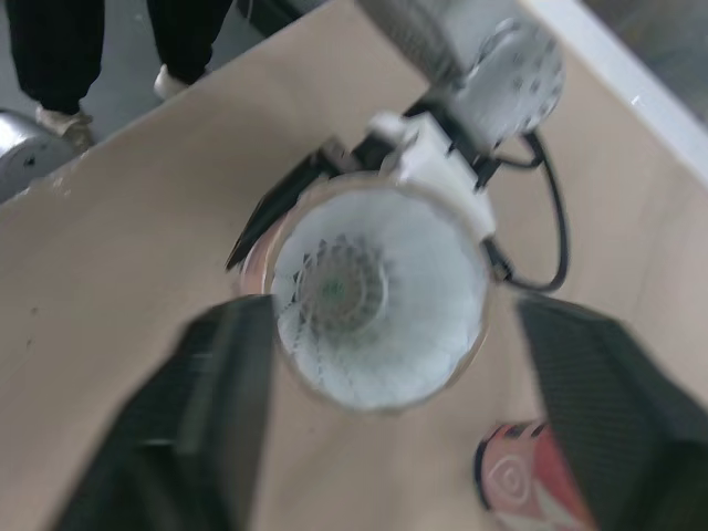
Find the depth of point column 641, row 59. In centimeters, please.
53.7cm
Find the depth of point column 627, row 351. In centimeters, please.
7.0cm
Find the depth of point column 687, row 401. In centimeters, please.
6.2cm
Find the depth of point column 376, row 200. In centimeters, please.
12.8cm
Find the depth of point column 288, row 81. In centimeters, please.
31.4cm
